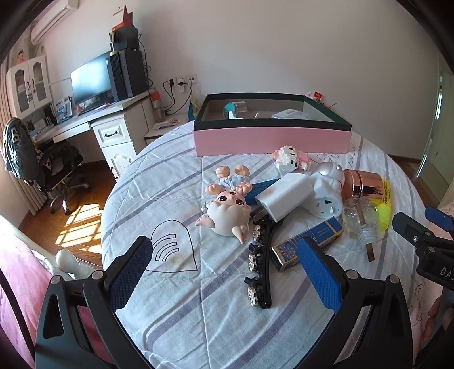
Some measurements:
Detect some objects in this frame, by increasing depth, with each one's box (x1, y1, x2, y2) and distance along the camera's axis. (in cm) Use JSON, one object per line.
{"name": "black hair clip", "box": [244, 215, 282, 309], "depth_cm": 11.0}
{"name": "blue rectangular box", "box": [271, 217, 344, 272], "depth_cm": 12.8}
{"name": "clear glass bottle", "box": [343, 197, 379, 261], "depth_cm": 14.9}
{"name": "white plastic device", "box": [255, 173, 314, 222], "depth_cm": 15.1}
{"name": "rose gold cylinder", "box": [341, 169, 383, 202], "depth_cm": 15.5}
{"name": "white plastic device", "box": [300, 177, 342, 219], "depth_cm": 15.7}
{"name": "pink white block figurine", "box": [270, 146, 311, 173], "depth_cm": 22.6}
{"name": "pink open box", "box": [193, 93, 351, 156], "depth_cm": 25.0}

